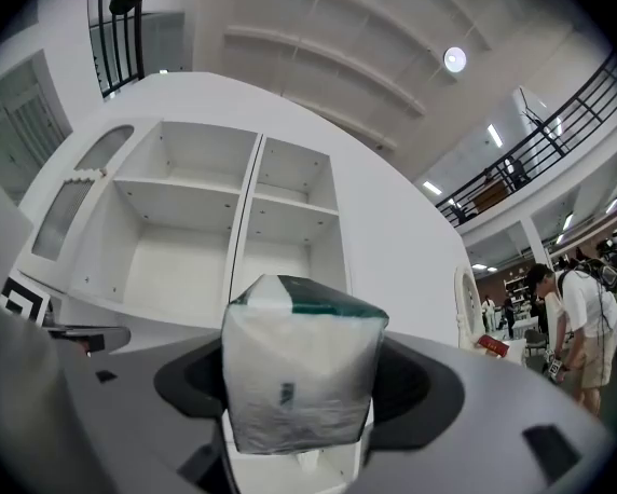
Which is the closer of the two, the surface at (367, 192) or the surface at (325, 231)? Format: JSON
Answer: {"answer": "surface at (325, 231)"}
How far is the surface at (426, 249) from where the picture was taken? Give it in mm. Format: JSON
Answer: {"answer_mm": 1100}
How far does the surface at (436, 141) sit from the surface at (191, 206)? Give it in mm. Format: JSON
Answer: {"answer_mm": 4898}
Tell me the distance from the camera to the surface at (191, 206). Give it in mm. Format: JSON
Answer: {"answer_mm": 413}
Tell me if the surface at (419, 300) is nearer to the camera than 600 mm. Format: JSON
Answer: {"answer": false}
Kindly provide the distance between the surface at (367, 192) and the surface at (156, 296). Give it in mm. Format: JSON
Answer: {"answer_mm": 1225}
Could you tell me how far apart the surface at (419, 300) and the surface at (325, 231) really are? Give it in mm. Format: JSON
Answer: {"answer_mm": 755}
